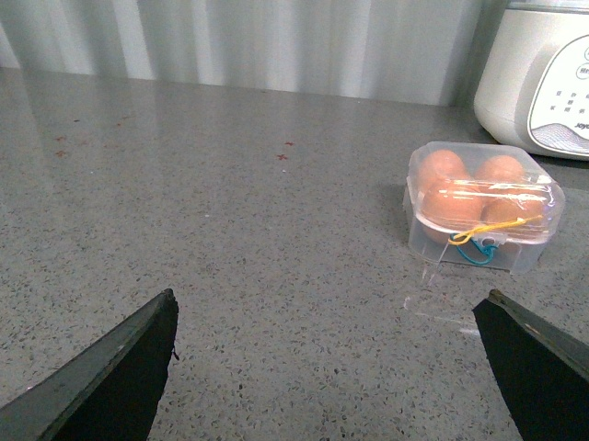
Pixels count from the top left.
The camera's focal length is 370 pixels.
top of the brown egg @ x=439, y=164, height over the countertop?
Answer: It reaches 6.4 cm.
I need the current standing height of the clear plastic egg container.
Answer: It stands 6.5 cm high.
